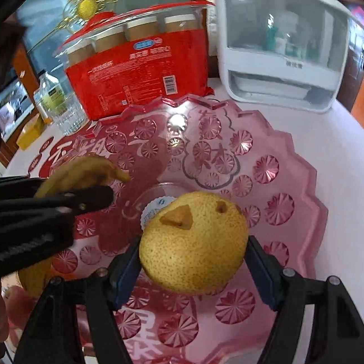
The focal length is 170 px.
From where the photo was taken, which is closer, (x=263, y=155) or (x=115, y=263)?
(x=115, y=263)

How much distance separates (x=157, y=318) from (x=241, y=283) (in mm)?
90

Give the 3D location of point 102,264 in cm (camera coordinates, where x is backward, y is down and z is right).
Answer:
(-16.1, 9.1, -9.2)

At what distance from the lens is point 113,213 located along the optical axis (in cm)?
19.7

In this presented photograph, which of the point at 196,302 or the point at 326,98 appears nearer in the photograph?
the point at 196,302

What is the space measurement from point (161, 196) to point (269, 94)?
0.288 m

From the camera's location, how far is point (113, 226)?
188 mm

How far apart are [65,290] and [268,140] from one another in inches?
7.72

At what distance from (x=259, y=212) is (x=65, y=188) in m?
0.161

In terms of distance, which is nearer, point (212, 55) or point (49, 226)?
point (49, 226)

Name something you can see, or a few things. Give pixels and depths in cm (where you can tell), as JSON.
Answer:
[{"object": "pink cut-glass fruit dish", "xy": [300, 179]}, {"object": "yellow pear", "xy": [194, 246], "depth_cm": 8.0}, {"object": "white appliance", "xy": [278, 56]}]

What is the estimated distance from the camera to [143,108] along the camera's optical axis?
0.687ft

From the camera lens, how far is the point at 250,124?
0.546ft

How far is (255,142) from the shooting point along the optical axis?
0.531 ft

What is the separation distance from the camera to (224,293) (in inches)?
4.03

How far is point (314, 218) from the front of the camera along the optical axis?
0.299 feet

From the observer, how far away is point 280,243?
103mm

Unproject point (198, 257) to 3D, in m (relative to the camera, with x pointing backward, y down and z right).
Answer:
(-0.077, 0.036, 0.008)
